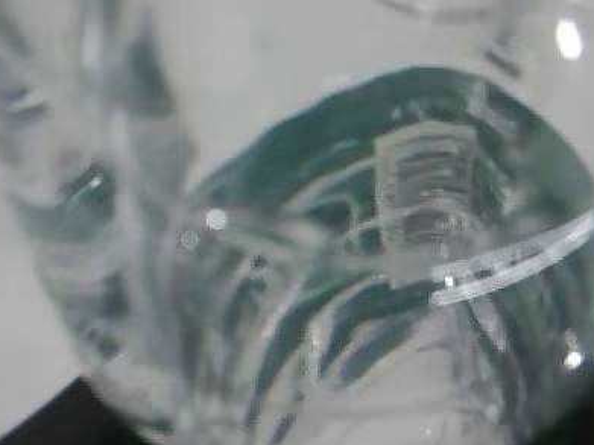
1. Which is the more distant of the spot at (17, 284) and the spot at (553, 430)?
the spot at (17, 284)
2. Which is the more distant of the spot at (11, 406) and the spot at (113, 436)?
the spot at (11, 406)
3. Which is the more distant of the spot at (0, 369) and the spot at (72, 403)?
the spot at (0, 369)
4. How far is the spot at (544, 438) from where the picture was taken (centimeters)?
9.9cm
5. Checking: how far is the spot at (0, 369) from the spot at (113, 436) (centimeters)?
24.2cm
